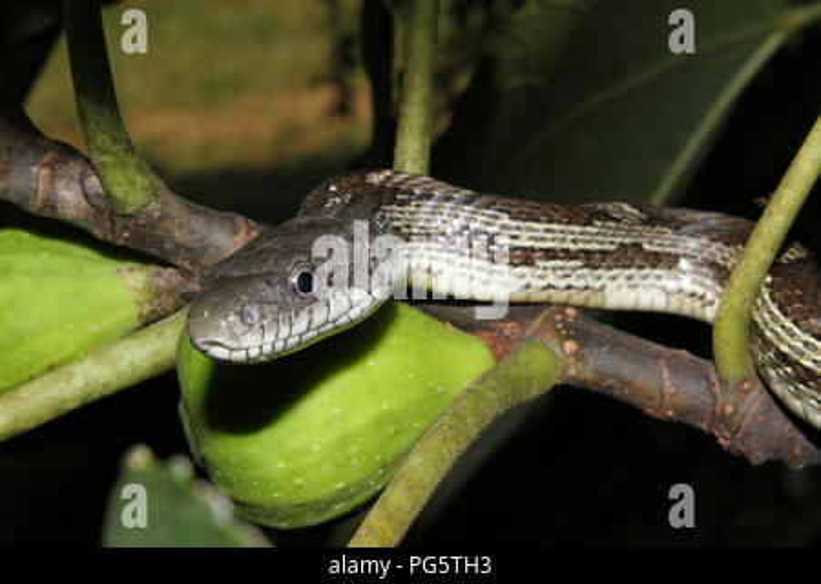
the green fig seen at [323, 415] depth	21.3 centimeters
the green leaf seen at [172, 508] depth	16.5 centimeters
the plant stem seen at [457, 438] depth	19.4 centimeters
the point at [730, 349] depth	22.3 centimeters
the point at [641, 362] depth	23.3 centimeters
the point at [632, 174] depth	29.5 centimeters
